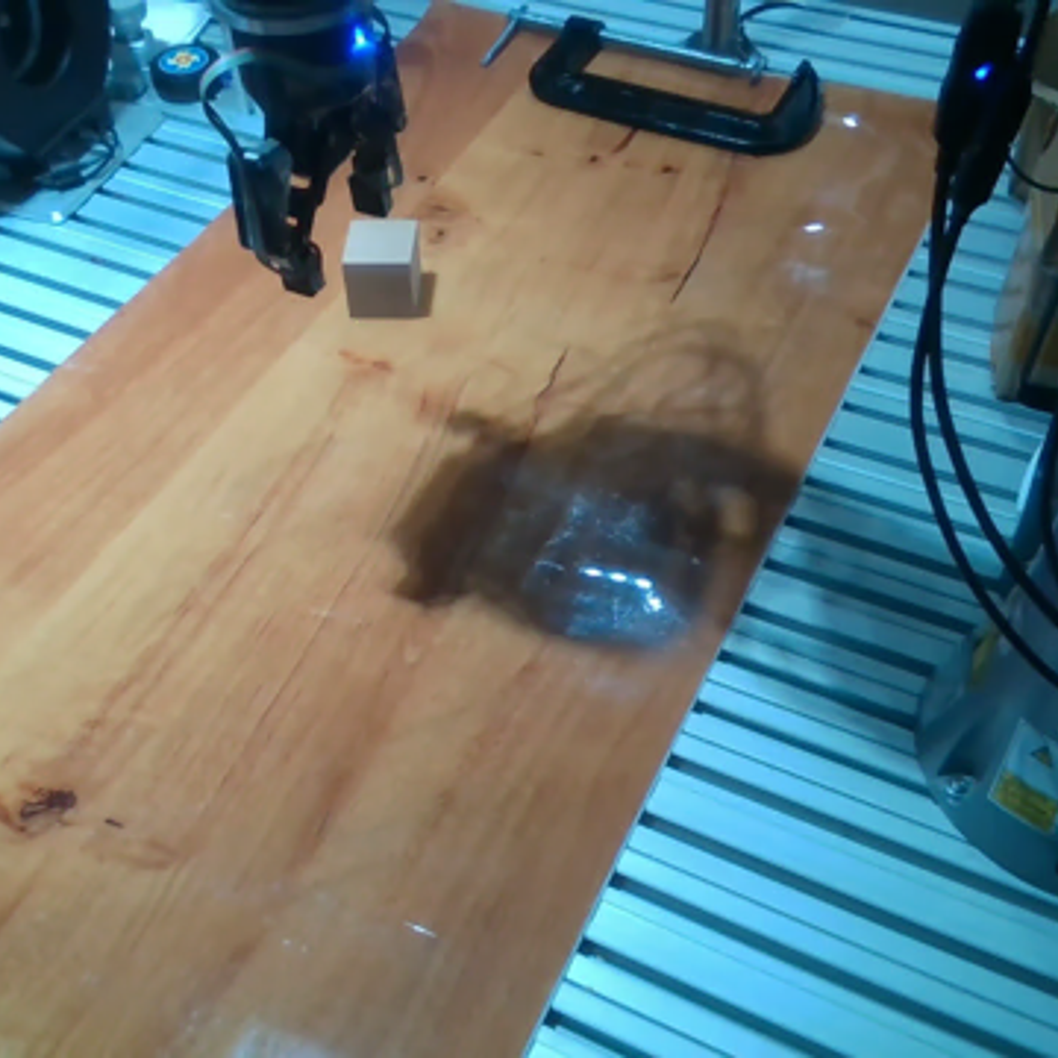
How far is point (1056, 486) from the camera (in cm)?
71.3
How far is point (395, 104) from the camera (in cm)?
82.5
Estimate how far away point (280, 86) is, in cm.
72.2
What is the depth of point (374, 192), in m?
0.856
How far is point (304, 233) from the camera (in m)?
0.778
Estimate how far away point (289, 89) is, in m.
0.722
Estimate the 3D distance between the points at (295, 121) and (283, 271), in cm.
9.2
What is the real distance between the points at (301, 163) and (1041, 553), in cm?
45.4
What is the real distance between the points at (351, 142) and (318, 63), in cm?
8.5
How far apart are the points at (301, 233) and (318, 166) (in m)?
0.039
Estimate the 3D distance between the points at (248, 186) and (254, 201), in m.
0.009
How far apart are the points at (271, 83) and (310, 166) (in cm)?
5.5
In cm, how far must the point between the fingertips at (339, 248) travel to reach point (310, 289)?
4.9
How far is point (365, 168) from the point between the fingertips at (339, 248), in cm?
5.3
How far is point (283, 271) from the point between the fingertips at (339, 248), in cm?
5.8
